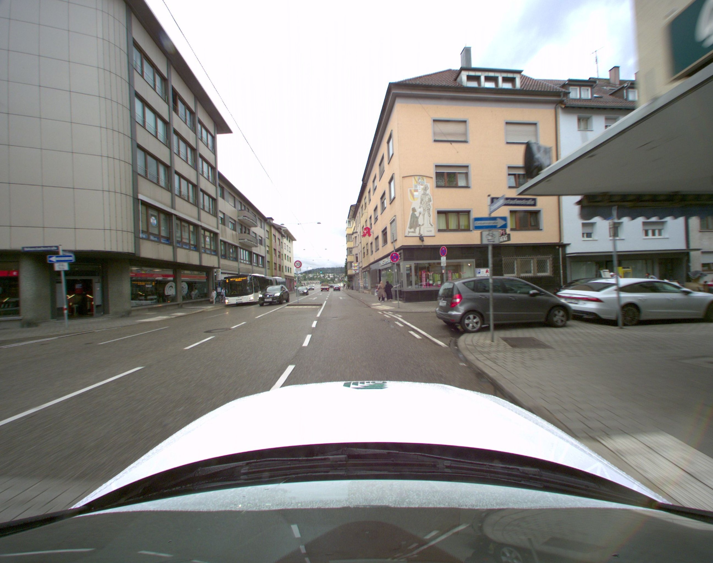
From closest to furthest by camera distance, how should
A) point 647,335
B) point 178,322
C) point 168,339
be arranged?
point 647,335 < point 168,339 < point 178,322

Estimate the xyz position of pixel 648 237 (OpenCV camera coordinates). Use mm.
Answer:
(21698, -3143, 20155)

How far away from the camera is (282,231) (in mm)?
66878

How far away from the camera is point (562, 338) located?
19.9ft

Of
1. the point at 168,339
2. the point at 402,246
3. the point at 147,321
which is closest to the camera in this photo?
the point at 168,339

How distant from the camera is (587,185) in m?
4.02

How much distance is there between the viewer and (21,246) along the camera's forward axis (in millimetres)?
12629

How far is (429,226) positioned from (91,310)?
2296 centimetres

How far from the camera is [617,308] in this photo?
7.59 meters

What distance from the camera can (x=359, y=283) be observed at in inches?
2072

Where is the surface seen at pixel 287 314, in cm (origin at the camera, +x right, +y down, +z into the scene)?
(-378, 172, 1359)

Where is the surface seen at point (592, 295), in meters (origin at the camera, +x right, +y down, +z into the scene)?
(7.19, 0.48, 8.32)

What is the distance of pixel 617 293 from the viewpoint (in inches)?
293

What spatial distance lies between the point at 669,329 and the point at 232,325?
13.2 meters

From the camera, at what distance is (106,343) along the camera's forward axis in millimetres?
7736

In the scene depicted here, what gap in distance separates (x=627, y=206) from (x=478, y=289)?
363 centimetres

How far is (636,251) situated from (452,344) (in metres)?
22.6

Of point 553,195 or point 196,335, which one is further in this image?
point 196,335

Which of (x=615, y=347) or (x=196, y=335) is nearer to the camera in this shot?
(x=615, y=347)

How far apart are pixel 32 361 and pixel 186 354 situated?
3507mm

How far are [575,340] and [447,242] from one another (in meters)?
13.2

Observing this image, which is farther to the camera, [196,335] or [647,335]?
[196,335]

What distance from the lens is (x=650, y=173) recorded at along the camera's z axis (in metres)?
3.44
